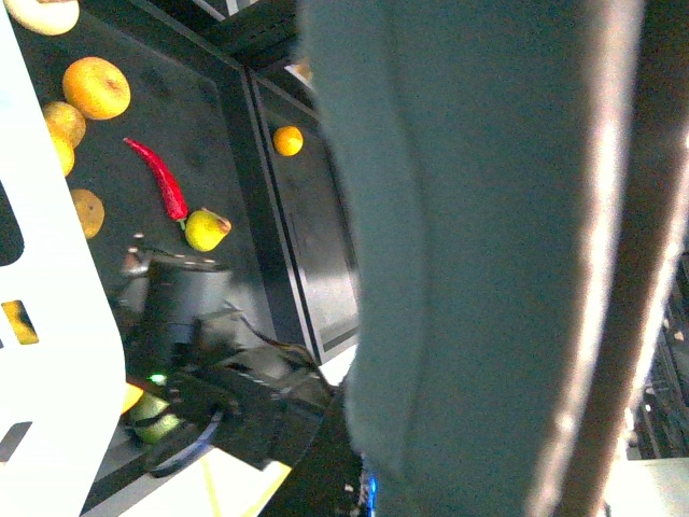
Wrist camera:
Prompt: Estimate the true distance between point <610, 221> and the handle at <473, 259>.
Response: 0.8 inches.

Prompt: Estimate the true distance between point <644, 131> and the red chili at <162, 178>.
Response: 29.0 inches.

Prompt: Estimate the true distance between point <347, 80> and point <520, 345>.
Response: 1.9 inches.

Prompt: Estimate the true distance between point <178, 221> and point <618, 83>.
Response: 29.8 inches.

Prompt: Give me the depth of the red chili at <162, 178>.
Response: 27.6 inches.

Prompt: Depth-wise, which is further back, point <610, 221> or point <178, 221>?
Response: Point <178, 221>.

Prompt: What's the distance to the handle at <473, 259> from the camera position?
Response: 2.4 inches.

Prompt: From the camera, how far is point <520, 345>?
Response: 2.4 inches.

